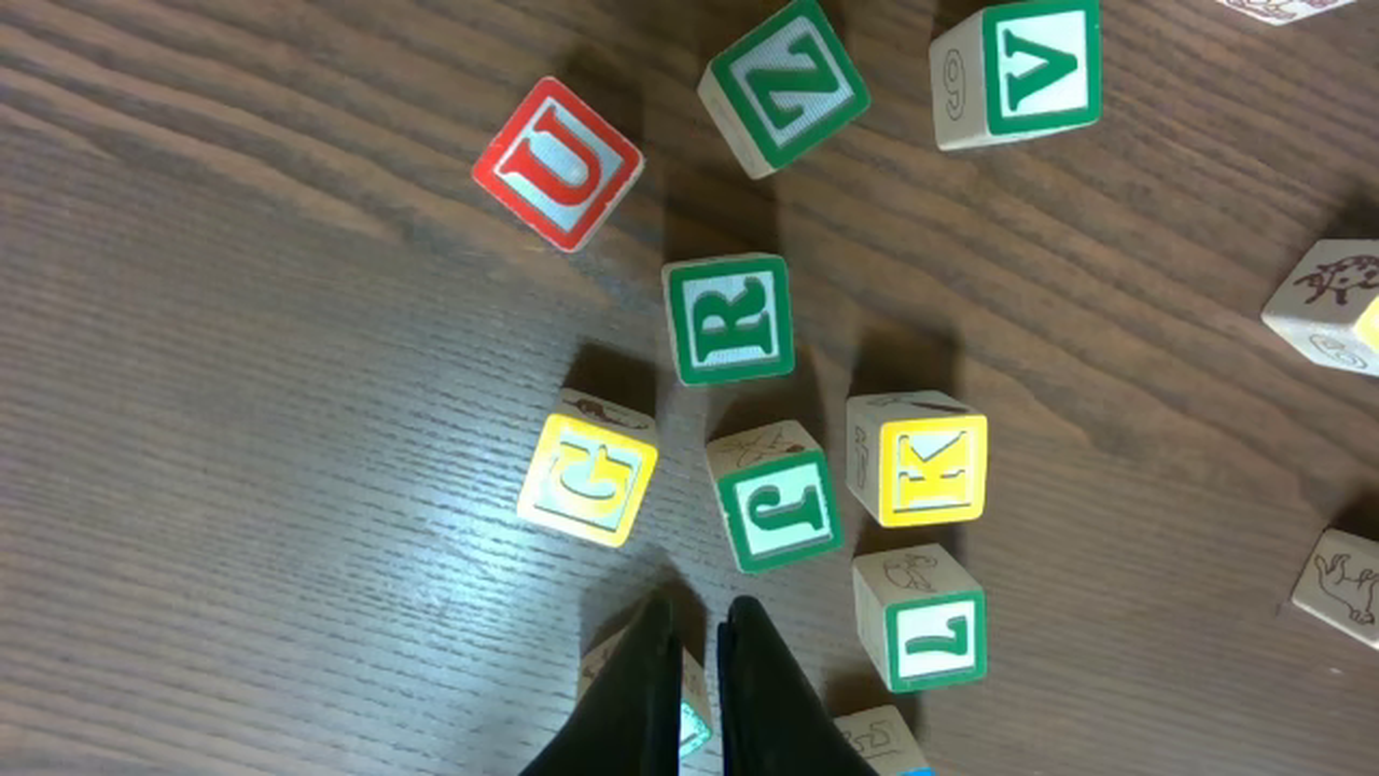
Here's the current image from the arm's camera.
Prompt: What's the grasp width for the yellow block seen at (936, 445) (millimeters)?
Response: 30 mm.

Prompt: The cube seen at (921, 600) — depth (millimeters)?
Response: 198 mm.

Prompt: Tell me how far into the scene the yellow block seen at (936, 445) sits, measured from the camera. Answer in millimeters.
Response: 188 mm.

